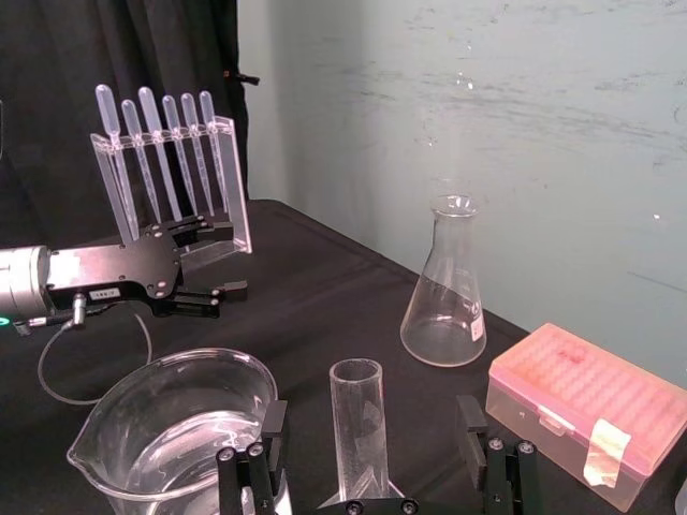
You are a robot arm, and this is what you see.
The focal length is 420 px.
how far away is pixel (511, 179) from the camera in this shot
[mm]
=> 712 millimeters
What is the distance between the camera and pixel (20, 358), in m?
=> 0.432 meters
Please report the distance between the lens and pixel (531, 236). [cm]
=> 71.6 centimeters
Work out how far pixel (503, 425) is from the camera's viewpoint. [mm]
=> 344 millimeters
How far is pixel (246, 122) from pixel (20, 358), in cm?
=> 89.3 centimeters
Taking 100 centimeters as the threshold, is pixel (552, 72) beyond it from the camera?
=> no
